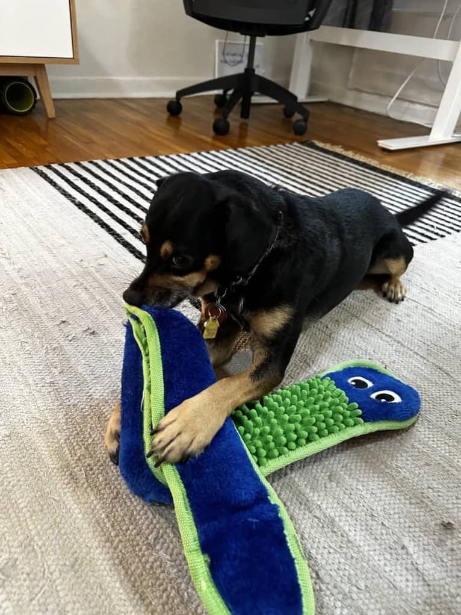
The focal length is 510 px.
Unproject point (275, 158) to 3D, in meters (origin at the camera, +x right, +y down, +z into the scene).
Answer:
(0.23, -0.74, 2.52)

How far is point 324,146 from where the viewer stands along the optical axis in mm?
2814

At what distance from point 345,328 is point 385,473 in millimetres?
474

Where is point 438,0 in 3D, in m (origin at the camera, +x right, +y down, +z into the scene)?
(1.37, -2.03, 3.36)

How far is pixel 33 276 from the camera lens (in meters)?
1.32

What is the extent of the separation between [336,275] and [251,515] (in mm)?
624

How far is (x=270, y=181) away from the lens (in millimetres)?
2199

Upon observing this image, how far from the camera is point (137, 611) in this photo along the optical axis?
627 millimetres

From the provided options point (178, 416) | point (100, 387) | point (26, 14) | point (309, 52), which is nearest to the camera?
point (178, 416)

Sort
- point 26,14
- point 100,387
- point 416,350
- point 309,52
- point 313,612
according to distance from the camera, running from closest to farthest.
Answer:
point 313,612, point 100,387, point 416,350, point 26,14, point 309,52

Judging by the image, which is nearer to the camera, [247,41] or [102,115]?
[102,115]

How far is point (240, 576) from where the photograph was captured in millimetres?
572

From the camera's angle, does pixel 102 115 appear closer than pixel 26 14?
No

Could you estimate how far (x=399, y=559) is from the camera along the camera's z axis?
73 cm

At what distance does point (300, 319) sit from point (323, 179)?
4.80 ft

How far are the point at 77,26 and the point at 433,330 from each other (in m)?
2.92

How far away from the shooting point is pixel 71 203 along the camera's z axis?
1742mm

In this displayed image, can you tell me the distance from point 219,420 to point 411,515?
342mm

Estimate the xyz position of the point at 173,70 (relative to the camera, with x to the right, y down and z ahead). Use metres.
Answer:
(-0.41, -1.71, 3.66)

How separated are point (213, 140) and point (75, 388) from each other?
2.05 m

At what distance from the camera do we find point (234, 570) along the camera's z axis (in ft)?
1.90

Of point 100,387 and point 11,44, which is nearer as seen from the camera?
point 100,387

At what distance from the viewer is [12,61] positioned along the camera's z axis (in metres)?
2.41
